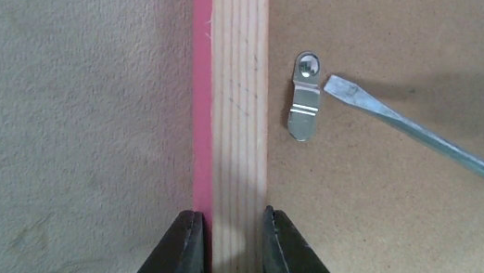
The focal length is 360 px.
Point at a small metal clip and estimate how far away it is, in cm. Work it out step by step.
Pixel: (306, 73)
Edges: (300, 140), (310, 52)
Span in the image = √((310 − 300)² + (140 − 52)²) = 89 px
Actual span ≈ 2.4 cm
Distance from the camera = focal length × actual span / span in the image = 360 × 2.4 / 89 = 9.7 cm
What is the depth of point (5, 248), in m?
0.088
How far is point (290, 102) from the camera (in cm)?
9.9
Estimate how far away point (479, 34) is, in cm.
12.1
